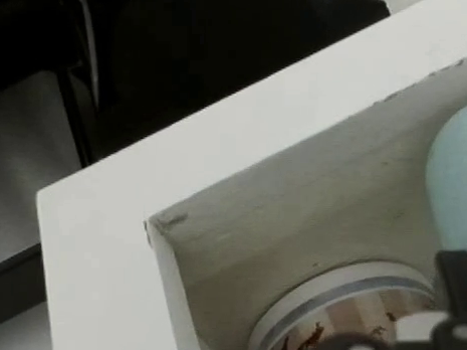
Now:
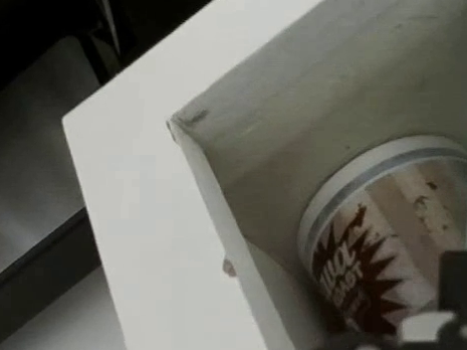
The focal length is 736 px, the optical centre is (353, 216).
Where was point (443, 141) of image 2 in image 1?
[407, 271]
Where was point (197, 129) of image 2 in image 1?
[172, 231]
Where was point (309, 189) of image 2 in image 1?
[270, 298]
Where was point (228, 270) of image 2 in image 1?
out of view
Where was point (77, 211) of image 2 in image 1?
[28, 248]
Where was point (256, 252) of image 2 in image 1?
out of view
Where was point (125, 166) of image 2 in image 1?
[94, 260]
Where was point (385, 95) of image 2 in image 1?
[360, 221]
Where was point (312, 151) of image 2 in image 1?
[281, 263]
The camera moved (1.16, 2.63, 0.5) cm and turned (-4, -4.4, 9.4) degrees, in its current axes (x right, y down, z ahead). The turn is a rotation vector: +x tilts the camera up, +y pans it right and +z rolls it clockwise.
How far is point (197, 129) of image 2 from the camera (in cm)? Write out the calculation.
Same point in image 1: (172, 231)
Lens distortion: small
With the camera's turn undone = (172, 231) rotated by (4, 4.4, -9.4) degrees = (231, 204)
Parallax in y = 204 - 129 = 75 px
Pixels from centre = 204 - 216 = -12 px
Depth = (focal length × move down - pixels from centre × move ahead) / parallax = (736 × 2.63 - (-12) × 0.5) / 75 = (1935.68 - (-6)) / 75 = 1941.68 / 75 = 25.9 cm
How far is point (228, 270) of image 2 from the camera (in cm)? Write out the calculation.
Same point in image 1: out of view, so can't triangulate
Depth ≈ 20.7 cm
